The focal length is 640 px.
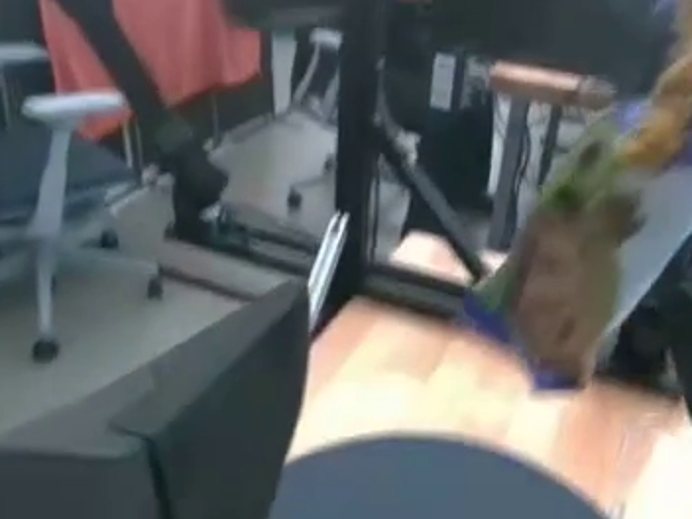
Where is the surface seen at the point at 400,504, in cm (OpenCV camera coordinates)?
(4.7, 20.6, 54.8)

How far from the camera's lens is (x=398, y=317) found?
784mm

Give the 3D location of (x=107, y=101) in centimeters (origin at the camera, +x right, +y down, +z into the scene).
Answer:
(-64.9, -43.9, 182.7)

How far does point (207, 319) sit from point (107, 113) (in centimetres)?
68.6

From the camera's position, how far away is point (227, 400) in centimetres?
8.1

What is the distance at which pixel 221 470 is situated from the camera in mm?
82

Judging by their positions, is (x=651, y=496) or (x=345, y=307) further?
(x=345, y=307)

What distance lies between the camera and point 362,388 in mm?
672

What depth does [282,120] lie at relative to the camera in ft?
12.876

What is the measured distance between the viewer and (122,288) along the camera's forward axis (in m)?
2.241

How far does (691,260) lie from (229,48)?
3.031m

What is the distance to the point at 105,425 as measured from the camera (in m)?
0.067

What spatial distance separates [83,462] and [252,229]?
2.856 feet

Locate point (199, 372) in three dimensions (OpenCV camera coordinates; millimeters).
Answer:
(-17, 13, 79)

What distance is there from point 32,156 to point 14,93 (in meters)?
0.321

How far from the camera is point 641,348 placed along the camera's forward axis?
672 millimetres

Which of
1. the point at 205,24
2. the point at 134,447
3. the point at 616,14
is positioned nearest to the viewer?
the point at 134,447

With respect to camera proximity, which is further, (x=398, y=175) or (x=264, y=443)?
(x=398, y=175)

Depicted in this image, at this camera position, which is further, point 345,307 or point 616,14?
point 345,307

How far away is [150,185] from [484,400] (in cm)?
264.2

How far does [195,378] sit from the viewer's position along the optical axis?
0.254ft

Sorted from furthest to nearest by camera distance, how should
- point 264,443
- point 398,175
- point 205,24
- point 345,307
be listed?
point 205,24 → point 345,307 → point 398,175 → point 264,443

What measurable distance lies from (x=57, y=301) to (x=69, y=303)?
4.0 cm
